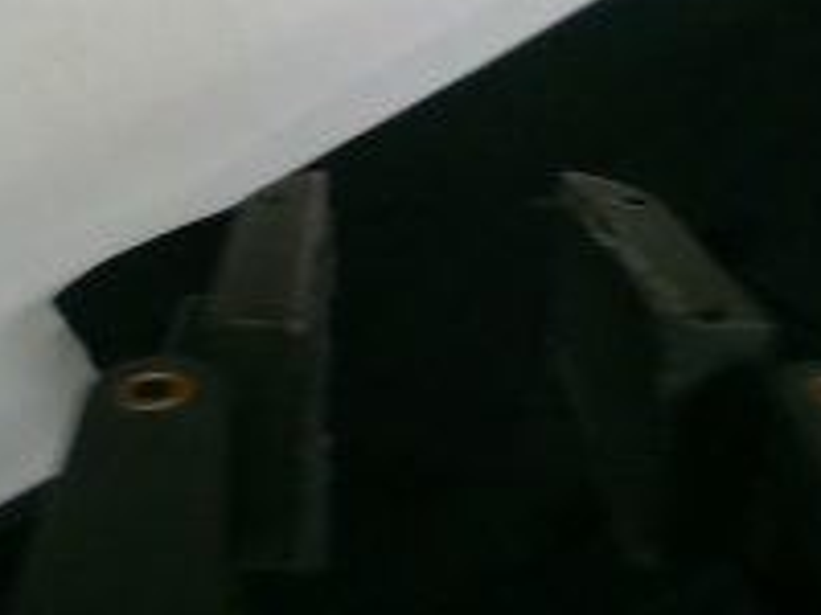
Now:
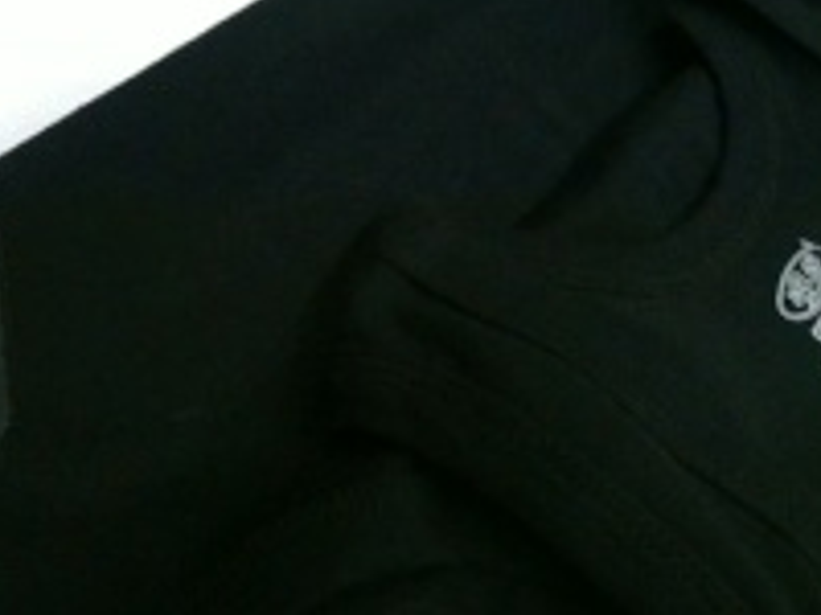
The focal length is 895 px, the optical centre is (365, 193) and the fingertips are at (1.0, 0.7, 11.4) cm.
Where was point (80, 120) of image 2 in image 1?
[413, 115]
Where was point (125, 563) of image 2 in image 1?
[479, 529]
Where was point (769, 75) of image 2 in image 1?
out of view
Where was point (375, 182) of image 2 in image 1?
[717, 191]
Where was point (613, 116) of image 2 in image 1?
out of view
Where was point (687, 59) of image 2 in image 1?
out of view
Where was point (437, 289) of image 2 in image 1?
[790, 307]
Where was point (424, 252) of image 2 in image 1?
[778, 269]
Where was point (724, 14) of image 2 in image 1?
out of view
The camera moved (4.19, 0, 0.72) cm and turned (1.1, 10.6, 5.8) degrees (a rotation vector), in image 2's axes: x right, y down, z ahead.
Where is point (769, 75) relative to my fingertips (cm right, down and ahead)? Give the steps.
Same point in image 1: out of view, so can't triangulate
Estimated depth ≈ 25.6 cm
Right of the camera = (x - centre x) · depth / focal length = (769 - 365) · 25.6 / 895 = 11.6 cm
Down from the camera = (y - centre y) · depth / focal length = (75 - 193) · 25.6 / 895 = -3.4 cm
From the fingertips = (right, down, depth) - fingertips = (11.6, -3.4, 25.6) - (1.0, 0.7, 11.4) = (10.6, -4.1, 14.2) cm
If I closed now, would that point be between the fingertips? no
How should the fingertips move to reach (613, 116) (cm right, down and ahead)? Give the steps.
Same point in image 1: out of view, so can't triangulate
Estimated depth ≈ 24.7 cm
Right of the camera = (x - centre x) · depth / focal length = (613 - 365) · 24.7 / 895 = 6.8 cm
Down from the camera = (y - centre y) · depth / focal length = (116 - 193) · 24.7 / 895 = -2.1 cm
From the fingertips = (right, down, depth) - fingertips = (6.8, -2.1, 24.7) - (1.0, 0.7, 11.4) = (5.8, -2.8, 13.3) cm
If I closed now, would that point be between the fingertips? no
